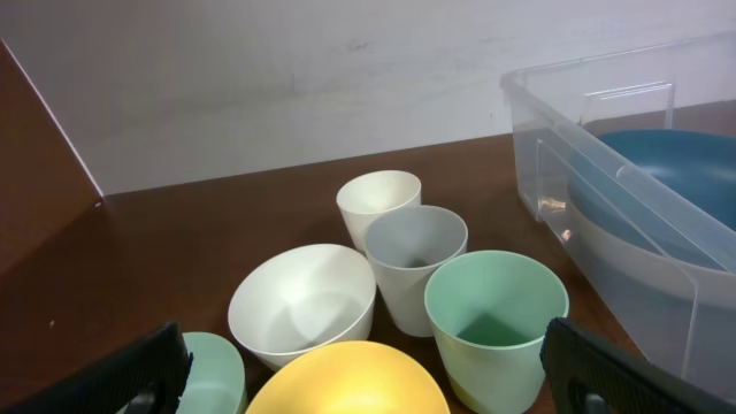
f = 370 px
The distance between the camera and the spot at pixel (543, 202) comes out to 36.9cm.
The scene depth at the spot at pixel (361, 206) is 36.6cm.
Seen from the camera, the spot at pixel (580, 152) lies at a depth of 24.3cm.
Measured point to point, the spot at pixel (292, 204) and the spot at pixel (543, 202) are 32.2cm apart.
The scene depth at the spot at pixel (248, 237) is 47.3cm.
